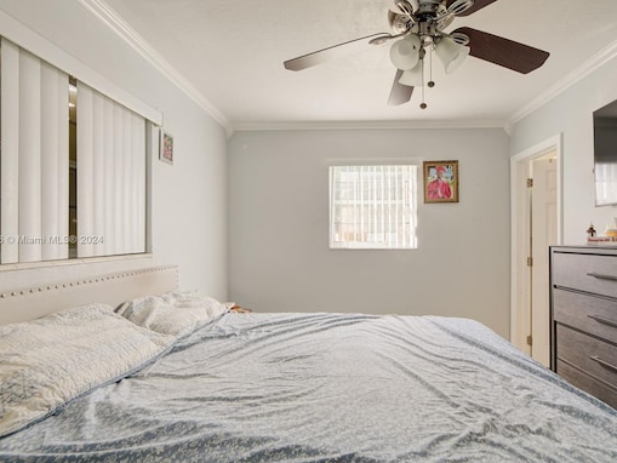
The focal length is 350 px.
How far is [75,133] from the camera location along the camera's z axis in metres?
1.89

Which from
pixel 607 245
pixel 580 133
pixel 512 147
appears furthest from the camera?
pixel 512 147

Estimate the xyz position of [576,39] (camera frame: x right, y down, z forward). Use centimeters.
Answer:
(166, -119, 204)

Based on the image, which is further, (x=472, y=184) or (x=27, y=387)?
(x=472, y=184)

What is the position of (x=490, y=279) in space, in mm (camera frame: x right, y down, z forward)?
(1927, 507, 3491)

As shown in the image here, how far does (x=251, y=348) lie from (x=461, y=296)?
8.77ft

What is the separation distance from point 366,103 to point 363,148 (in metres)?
0.65

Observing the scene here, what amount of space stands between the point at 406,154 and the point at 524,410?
306 centimetres

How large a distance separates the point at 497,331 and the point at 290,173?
9.10 ft

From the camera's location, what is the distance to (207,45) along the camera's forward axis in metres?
2.29

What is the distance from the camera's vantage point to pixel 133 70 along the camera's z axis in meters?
2.29

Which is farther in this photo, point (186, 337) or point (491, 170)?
point (491, 170)

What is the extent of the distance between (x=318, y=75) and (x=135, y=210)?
1598 mm

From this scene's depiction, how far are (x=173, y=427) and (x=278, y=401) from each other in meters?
0.31

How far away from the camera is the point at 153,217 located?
250cm

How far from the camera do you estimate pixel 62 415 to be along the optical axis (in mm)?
1027

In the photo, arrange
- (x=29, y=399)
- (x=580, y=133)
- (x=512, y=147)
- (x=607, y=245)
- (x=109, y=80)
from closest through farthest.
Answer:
(x=29, y=399) → (x=607, y=245) → (x=109, y=80) → (x=580, y=133) → (x=512, y=147)

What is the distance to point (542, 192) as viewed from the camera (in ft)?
10.8

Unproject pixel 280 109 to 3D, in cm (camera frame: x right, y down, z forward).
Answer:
(-25, -117, 338)

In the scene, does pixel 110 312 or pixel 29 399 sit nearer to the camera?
pixel 29 399

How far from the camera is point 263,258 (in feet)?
12.5

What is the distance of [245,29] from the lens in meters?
2.08

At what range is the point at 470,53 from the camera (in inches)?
61.9
